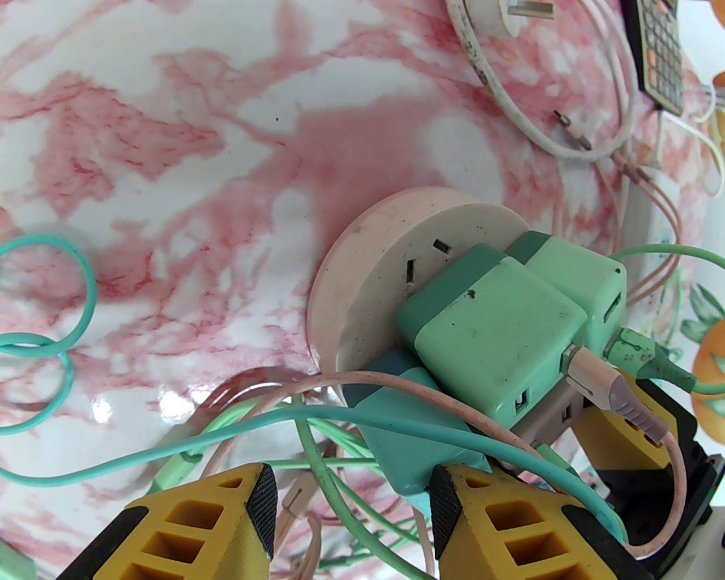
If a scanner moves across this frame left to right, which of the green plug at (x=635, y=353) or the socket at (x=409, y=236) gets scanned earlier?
The socket.
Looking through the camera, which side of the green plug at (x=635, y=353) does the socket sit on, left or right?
Left.
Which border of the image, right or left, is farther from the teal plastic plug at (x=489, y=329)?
Left.
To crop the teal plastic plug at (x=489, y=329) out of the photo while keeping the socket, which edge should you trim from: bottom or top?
Bottom.
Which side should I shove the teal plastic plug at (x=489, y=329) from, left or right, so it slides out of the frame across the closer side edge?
Left.
